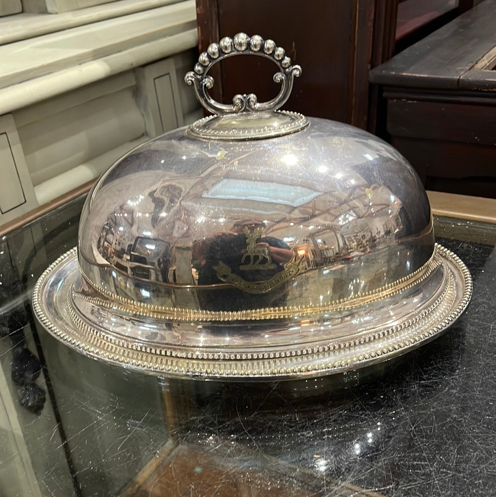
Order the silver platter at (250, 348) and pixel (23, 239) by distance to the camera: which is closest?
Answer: the silver platter at (250, 348)
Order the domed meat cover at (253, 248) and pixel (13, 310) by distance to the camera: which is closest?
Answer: the domed meat cover at (253, 248)
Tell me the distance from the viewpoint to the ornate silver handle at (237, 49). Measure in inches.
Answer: 37.0 inches
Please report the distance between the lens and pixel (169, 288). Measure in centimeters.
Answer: 86.8 centimeters
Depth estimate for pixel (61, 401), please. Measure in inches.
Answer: 34.8 inches
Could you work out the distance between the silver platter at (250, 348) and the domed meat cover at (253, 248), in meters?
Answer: 0.095 meters
